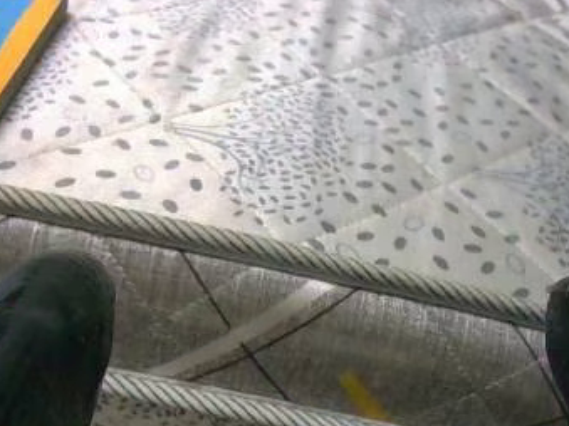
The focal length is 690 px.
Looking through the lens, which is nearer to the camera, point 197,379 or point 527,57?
point 197,379

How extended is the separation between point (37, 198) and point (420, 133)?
0.194 metres

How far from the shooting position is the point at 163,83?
34.9 cm

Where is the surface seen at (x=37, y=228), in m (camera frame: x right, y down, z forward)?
(-0.098, 0.007, 0.273)

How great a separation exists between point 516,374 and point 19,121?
242mm

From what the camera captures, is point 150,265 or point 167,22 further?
point 167,22

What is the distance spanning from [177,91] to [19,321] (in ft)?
0.934

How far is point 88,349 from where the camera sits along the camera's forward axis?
84 millimetres

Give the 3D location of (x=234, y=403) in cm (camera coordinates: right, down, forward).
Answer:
(-2.2, 8.4, 29.5)

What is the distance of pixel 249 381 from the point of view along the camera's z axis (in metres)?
0.290

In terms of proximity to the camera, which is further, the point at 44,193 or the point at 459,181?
the point at 459,181

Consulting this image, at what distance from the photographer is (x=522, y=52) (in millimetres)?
445

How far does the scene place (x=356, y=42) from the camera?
0.414 meters

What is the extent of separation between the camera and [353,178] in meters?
0.324

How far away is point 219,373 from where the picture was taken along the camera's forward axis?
28.8 cm

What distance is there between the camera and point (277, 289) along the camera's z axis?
10.93 inches

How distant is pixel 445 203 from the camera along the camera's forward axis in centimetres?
32.5

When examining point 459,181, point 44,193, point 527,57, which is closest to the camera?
point 44,193

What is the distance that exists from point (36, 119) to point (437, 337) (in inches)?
7.90

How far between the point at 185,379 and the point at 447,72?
238 mm

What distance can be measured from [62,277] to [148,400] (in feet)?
0.733

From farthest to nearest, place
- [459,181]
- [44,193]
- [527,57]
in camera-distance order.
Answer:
[527,57] → [459,181] → [44,193]

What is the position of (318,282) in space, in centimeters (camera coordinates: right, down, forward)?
(1.4, 2.9, 27.9)
